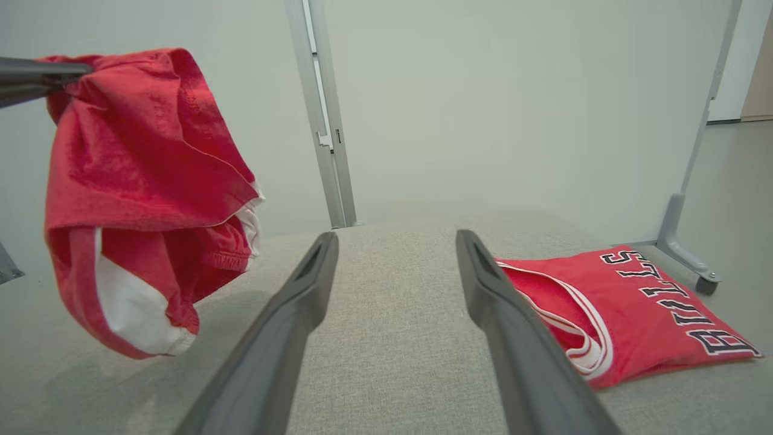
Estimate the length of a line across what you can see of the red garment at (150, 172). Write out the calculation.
Real size: about 21.8 cm
Endpoints: (142, 52), (162, 353)
Size in the image = sqrt((162 - 142)^2 + (353 - 52)^2) = 302 px
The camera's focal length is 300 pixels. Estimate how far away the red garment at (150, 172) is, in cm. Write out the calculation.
Depth = focal length * real size / size in the image = 300 * 21.8 / 302 = 21.7 cm
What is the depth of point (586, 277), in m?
0.311
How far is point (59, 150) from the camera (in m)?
0.176
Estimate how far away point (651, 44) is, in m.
0.695
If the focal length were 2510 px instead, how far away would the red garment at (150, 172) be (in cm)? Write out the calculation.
Depth = focal length * real size / size in the image = 2510 * 21.8 / 302 = 181.2 cm
